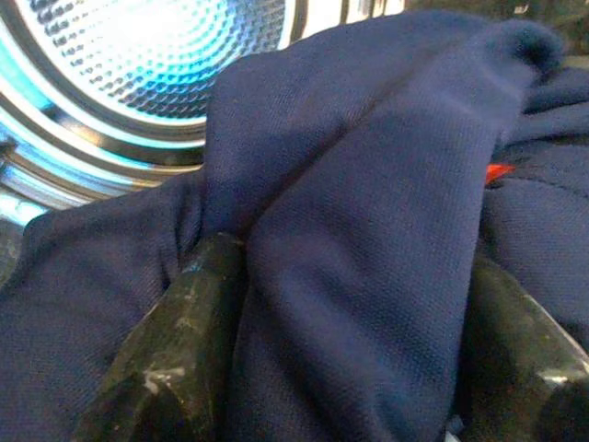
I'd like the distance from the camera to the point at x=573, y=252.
82 millimetres

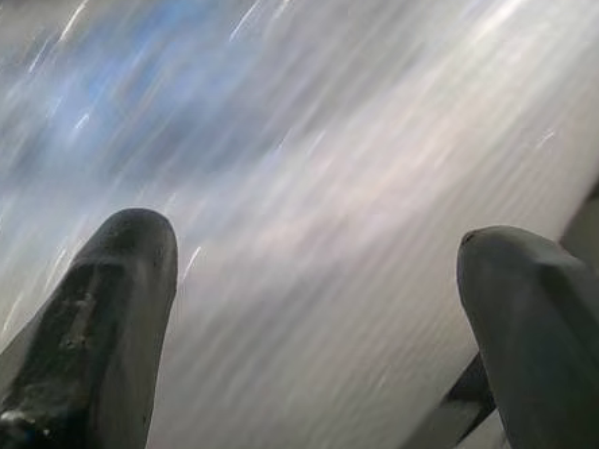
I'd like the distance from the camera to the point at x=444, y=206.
201 millimetres

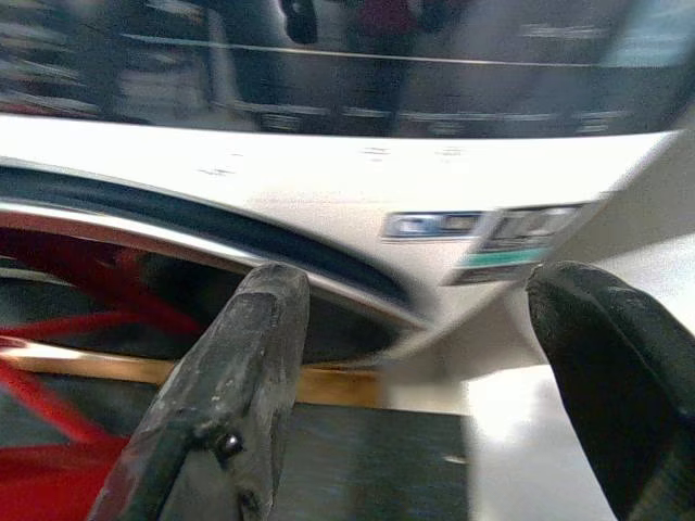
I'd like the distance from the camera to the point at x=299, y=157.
186 millimetres

